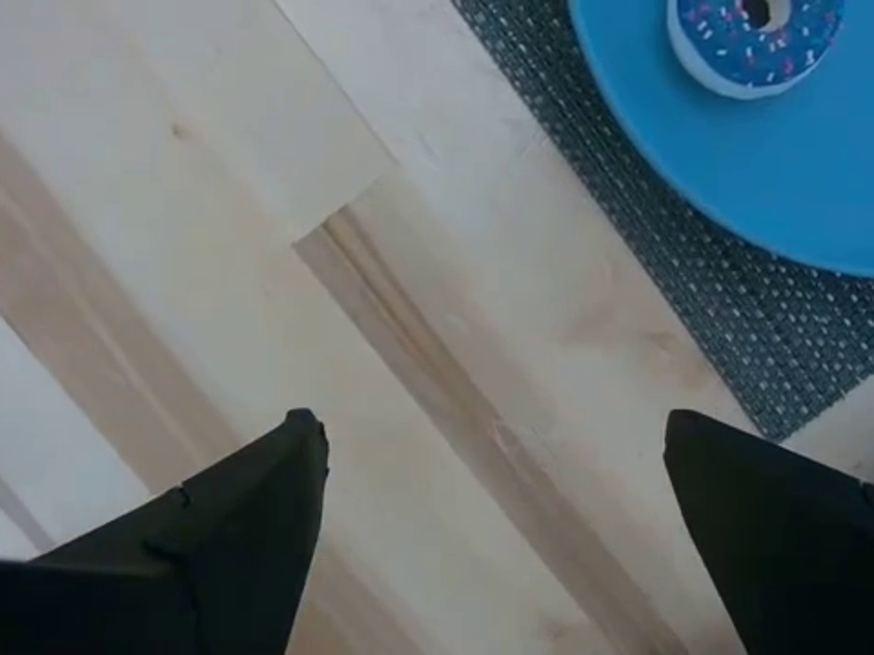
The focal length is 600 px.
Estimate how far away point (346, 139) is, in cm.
18.4
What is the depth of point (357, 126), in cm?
18.4
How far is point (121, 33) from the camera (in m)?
0.181
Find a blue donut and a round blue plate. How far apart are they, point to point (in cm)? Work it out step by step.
Blue donut: at (745, 55), depth ≈ 16.6 cm
Round blue plate: at (854, 171), depth ≈ 18.3 cm
Difference across the image ≈ 5.2 cm
Depth difference = 18.3 - 16.6 = 1.7 cm
Total distance = sqrt(difference across the image^2 + depth difference^2) = sqrt(5.2^2 + 1.7^2) = 5.5 cm
